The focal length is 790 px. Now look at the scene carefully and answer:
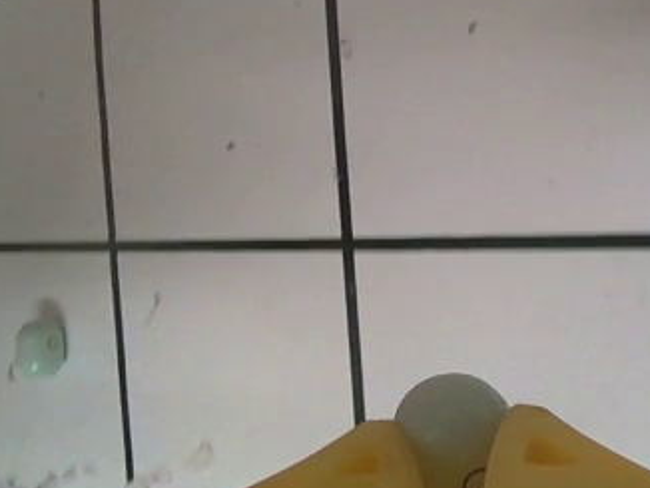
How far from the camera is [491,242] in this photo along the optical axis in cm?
20.3

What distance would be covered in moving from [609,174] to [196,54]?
139 millimetres

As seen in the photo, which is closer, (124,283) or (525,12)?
(525,12)

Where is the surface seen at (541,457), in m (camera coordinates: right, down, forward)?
(0.022, 0.022, 0.080)

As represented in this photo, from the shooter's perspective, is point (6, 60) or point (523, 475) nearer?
point (523, 475)

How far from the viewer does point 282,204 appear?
0.243 m

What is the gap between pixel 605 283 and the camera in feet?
0.612

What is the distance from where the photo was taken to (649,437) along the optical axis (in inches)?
7.28

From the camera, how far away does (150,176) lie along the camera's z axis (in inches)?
10.81

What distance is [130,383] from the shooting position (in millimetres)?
292

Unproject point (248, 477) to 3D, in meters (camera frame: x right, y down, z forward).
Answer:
(-0.023, 0.074, 0.263)

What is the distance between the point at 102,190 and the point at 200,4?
0.254 feet

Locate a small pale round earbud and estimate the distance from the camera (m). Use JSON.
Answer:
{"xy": [453, 433], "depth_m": 0.089}

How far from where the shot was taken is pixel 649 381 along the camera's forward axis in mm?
183

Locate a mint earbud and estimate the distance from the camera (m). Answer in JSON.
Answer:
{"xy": [40, 347], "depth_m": 0.301}

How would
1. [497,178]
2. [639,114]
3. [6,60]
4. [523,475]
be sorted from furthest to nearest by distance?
[6,60]
[497,178]
[639,114]
[523,475]

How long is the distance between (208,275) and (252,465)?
6.2 centimetres

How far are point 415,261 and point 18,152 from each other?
175mm

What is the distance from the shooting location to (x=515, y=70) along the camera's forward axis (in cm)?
19.3
